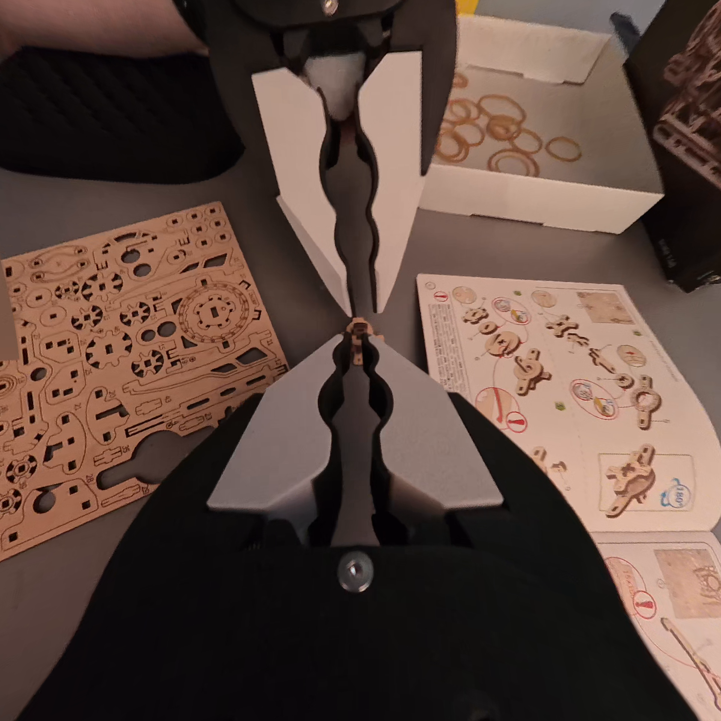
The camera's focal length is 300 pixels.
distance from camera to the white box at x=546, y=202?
20.4 cm
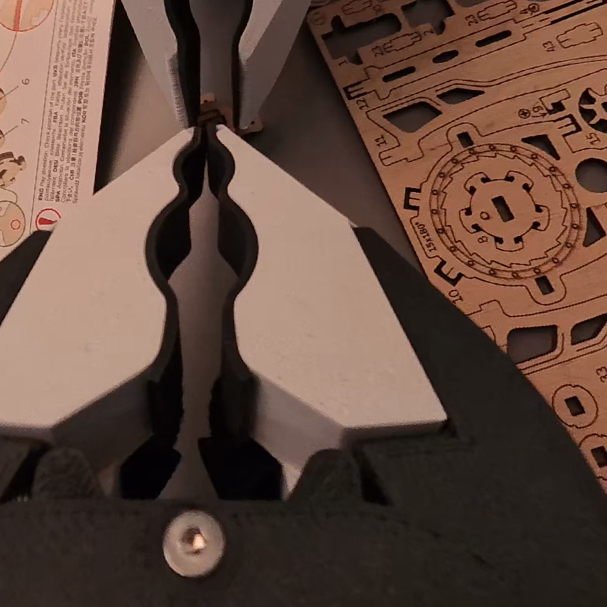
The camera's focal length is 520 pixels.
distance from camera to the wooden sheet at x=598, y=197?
16.1 cm
